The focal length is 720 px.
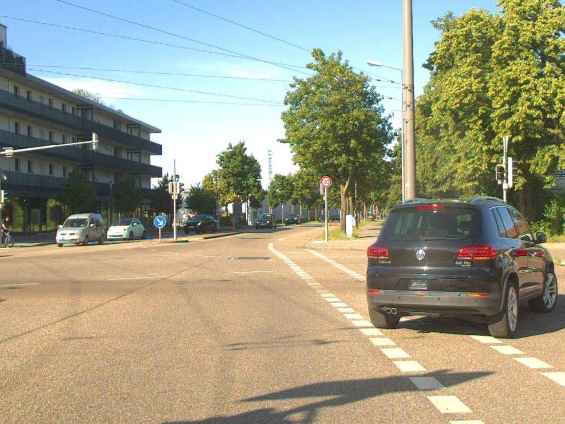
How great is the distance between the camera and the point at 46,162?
6677cm

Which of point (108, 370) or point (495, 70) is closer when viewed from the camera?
point (108, 370)

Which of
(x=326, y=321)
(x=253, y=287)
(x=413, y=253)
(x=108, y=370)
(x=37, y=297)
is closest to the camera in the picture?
(x=108, y=370)

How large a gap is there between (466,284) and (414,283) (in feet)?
2.32

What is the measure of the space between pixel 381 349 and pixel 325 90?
4277 centimetres

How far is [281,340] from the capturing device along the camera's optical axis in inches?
335

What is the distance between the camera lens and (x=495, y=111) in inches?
1179

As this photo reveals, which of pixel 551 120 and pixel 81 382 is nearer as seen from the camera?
pixel 81 382

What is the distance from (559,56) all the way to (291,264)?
20490mm

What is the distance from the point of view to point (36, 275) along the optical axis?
17.2 metres

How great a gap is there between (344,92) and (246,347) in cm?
4149

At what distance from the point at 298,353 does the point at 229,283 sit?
25.5 ft

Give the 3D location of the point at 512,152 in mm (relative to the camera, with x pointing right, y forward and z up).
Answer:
(10035, 30707, 2465)

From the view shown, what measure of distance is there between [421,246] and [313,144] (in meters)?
40.9

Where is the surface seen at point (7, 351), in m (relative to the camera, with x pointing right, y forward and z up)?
(-2.99, 8.04, -1.45)

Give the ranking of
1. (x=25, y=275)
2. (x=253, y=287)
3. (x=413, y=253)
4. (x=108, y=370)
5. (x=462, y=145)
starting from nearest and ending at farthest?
(x=108, y=370) → (x=413, y=253) → (x=253, y=287) → (x=25, y=275) → (x=462, y=145)

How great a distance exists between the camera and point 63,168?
230 feet

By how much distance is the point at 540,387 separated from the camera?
6.08 meters

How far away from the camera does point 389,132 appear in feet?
164

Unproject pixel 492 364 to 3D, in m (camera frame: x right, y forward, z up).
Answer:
(2.11, 7.05, -1.45)

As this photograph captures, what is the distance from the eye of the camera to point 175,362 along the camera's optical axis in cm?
737

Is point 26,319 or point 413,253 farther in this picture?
point 26,319

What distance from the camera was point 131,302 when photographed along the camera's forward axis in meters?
12.3
